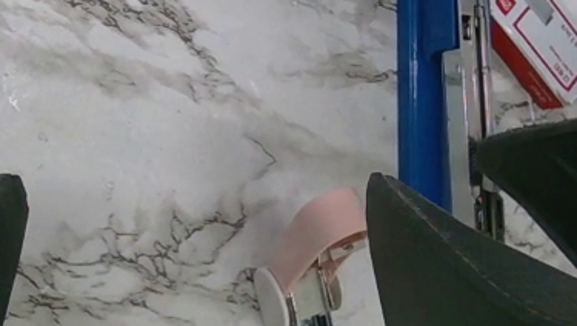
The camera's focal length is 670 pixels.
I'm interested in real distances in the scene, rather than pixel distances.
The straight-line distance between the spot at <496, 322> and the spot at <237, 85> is 19.9 cm.
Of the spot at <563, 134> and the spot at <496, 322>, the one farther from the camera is the spot at <563, 134>.
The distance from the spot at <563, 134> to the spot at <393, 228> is 12.7 cm.
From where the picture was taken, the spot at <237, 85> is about 27.1 cm away.
